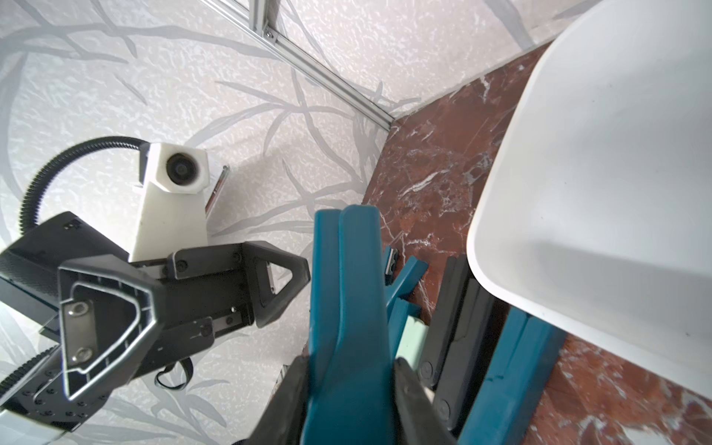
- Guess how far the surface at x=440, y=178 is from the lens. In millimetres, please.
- It's about 421 millimetres away.
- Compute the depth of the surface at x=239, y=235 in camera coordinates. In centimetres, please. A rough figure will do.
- Around 65 centimetres.
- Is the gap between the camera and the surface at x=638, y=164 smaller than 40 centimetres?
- Yep
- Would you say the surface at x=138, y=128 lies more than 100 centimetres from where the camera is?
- Nope
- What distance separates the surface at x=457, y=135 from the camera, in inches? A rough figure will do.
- Its depth is about 17 inches.
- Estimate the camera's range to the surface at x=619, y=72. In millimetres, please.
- Estimated at 230 millimetres.
